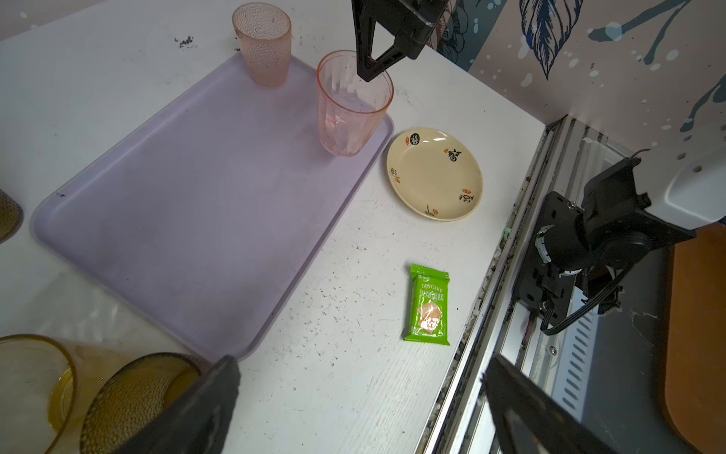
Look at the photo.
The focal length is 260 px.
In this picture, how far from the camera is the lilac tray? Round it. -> The distance between the lens and the lilac tray is 12 inches.
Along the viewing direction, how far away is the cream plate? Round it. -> The cream plate lies at roughly 16 inches from the camera.
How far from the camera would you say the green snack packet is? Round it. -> As far as I can tell, the green snack packet is 12 inches from the camera.
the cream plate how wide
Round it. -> The physical width of the cream plate comes out to 6 inches.
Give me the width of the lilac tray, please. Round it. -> Measured across, the lilac tray comes to 11 inches.
